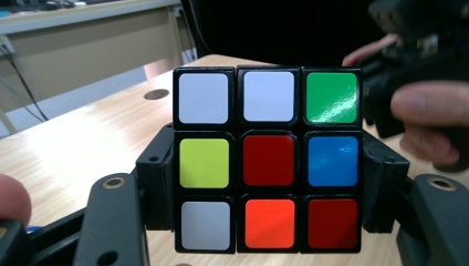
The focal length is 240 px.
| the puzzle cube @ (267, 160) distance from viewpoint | 0.077 meters. |
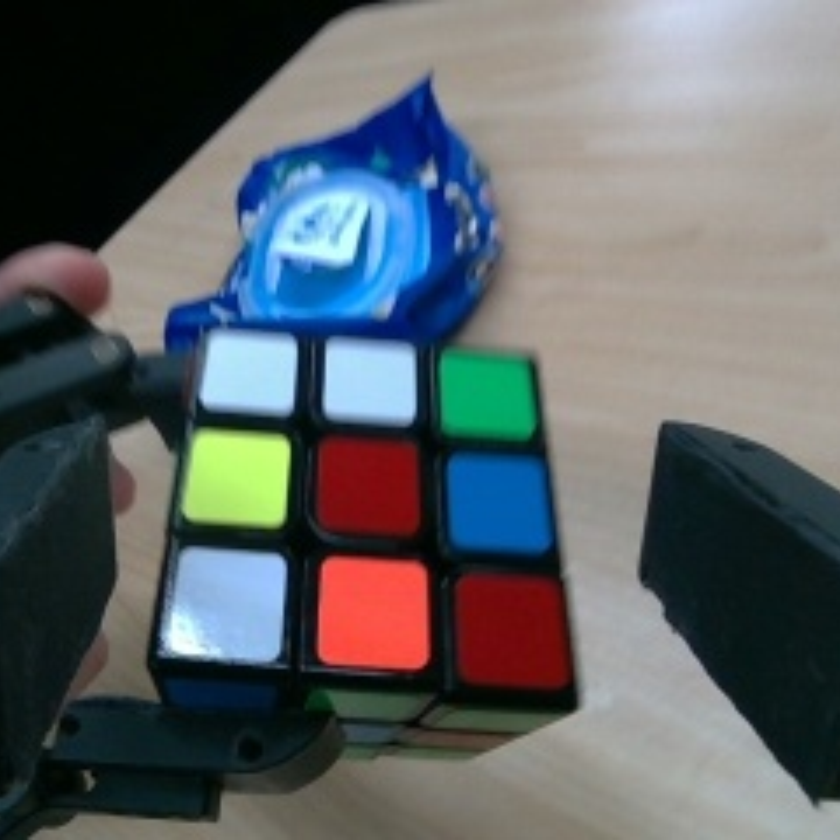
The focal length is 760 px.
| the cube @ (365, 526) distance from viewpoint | 0.106 meters. |
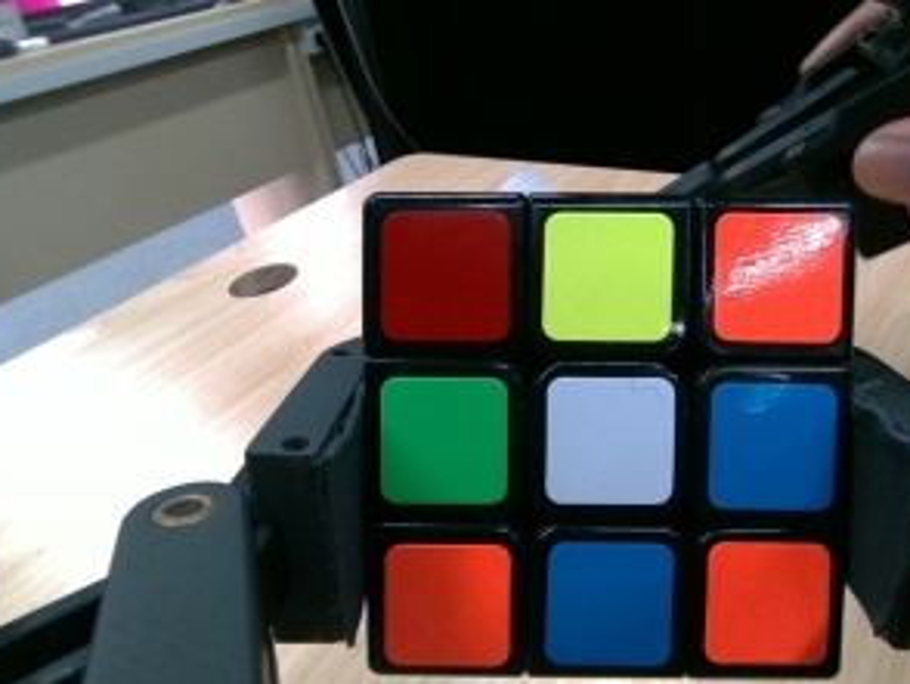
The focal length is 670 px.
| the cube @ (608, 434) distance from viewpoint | 0.081 meters. |
